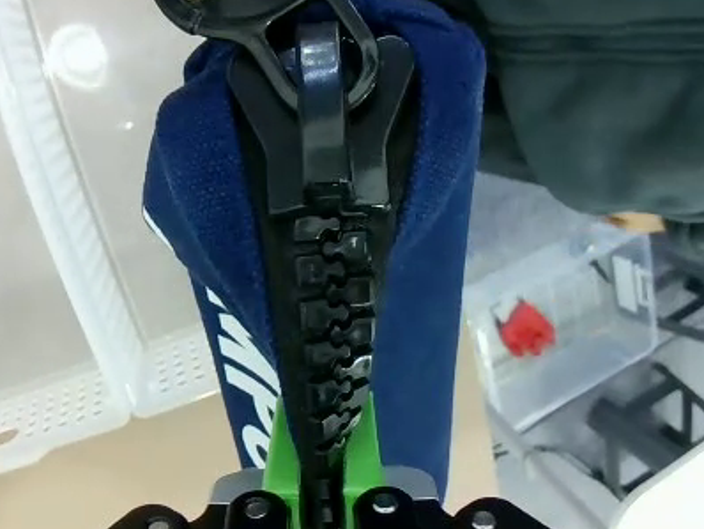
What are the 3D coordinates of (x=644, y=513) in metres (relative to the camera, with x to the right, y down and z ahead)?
(0.355, 0.300, 0.680)

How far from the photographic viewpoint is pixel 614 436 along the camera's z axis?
5.475 ft

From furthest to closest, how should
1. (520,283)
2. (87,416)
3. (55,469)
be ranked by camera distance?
1. (520,283)
2. (55,469)
3. (87,416)

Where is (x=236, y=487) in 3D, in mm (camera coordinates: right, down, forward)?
(-22, 44, 120)

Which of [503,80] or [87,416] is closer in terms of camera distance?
[87,416]

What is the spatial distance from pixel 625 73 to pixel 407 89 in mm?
339

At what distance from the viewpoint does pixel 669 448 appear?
61.13 inches

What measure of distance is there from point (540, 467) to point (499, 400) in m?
0.475

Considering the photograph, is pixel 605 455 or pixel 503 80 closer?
pixel 503 80

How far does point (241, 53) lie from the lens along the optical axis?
0.344 ft

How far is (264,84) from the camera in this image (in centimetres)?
10.3

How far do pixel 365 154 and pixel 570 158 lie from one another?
1.327ft

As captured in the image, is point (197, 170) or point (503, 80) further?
point (503, 80)

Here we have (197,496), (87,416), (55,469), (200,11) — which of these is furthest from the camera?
(197,496)

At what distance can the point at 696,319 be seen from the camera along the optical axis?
62.08 inches

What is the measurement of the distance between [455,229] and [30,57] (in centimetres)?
32.5

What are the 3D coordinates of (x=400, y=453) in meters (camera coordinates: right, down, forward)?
(0.012, 0.045, 0.148)

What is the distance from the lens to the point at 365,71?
10.2 cm

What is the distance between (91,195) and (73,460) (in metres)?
0.206

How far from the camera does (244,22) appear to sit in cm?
10.1

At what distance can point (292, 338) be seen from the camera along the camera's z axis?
0.106 m

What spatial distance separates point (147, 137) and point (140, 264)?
3.38 inches

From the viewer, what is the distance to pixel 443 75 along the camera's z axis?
0.367 ft
